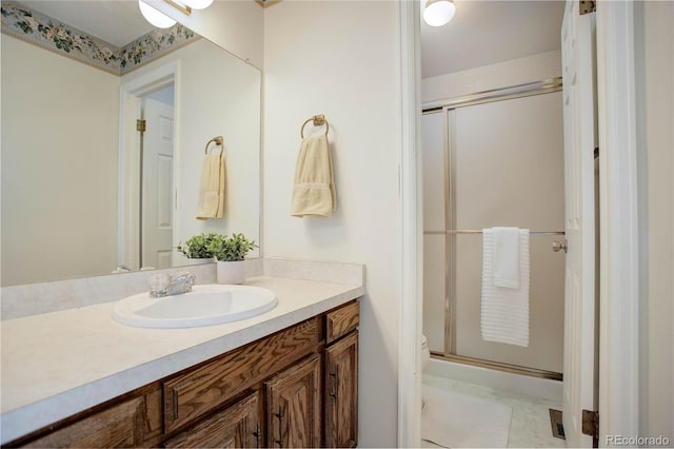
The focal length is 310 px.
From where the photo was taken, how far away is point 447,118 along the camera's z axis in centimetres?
238

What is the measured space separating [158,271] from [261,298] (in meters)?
0.45

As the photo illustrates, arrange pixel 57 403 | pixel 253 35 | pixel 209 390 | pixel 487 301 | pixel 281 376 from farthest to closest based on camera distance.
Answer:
1. pixel 487 301
2. pixel 253 35
3. pixel 281 376
4. pixel 209 390
5. pixel 57 403

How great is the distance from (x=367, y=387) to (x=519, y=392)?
4.32 feet

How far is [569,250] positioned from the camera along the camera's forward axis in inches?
58.8

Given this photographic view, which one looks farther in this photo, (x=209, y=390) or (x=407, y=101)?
(x=407, y=101)

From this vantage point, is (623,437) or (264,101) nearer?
(623,437)

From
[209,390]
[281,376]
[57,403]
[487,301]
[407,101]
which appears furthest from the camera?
[487,301]

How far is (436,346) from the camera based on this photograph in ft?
7.80

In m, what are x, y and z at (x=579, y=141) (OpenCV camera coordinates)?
(0.98, -0.33, 1.25)

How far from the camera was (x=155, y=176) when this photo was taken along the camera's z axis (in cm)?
122

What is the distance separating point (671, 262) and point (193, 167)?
1665 mm

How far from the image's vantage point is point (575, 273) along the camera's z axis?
134 cm

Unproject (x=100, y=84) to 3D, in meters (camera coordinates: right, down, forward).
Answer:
(-0.80, -0.47, 1.06)

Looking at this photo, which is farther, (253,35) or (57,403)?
(253,35)

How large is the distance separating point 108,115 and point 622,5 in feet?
5.52

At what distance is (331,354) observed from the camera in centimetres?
116

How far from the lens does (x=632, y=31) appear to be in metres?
0.94

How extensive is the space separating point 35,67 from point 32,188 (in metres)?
0.35

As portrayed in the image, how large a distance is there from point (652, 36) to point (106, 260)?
72.5 inches

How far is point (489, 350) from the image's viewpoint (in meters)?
2.24

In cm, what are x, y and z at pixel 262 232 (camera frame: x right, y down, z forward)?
(-39, 4, 165)

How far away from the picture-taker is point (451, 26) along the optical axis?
6.20 ft
